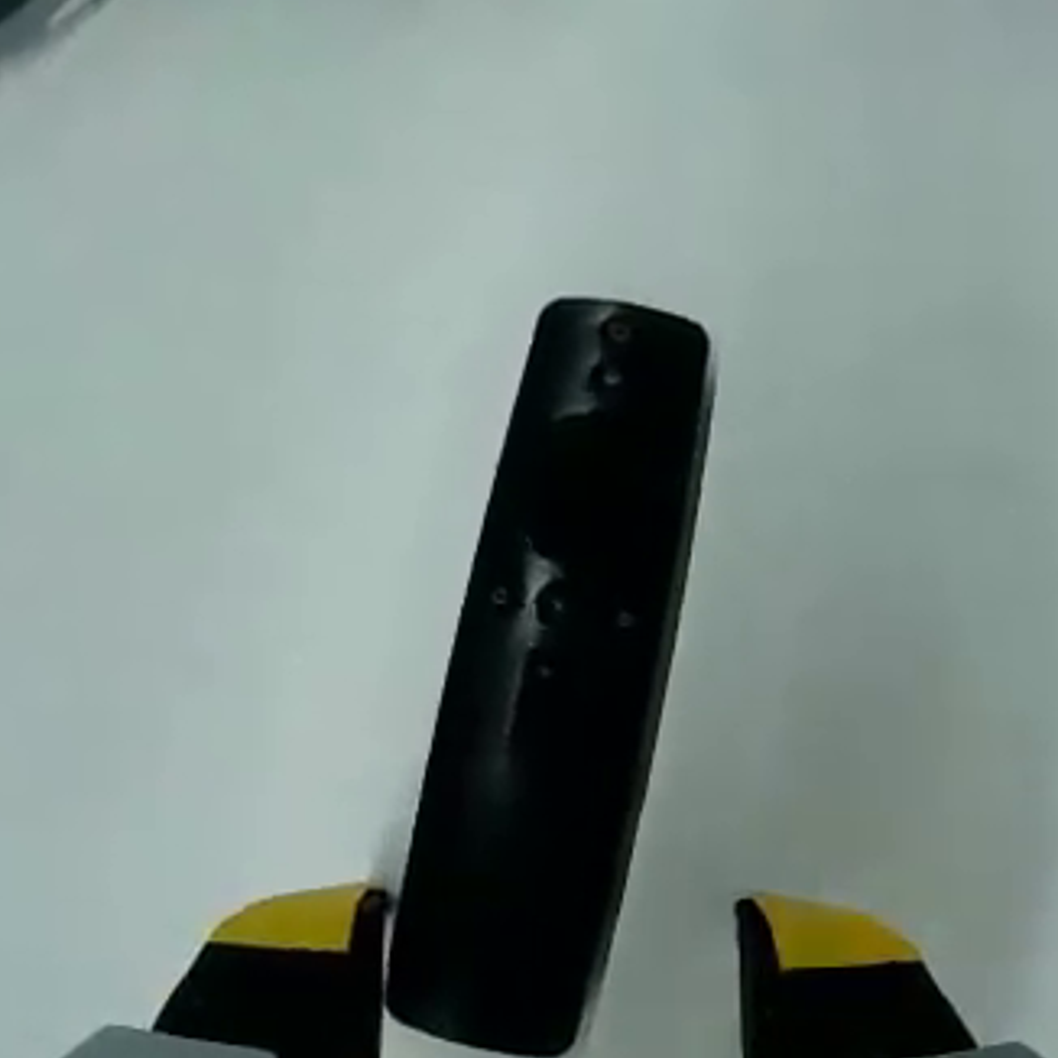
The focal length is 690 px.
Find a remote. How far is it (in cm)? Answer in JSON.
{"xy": [559, 660], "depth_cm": 12.1}
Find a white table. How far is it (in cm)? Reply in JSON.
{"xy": [1023, 468], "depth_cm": 14.3}
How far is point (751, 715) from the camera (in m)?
0.130
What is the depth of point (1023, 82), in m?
0.190
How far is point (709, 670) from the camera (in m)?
0.132
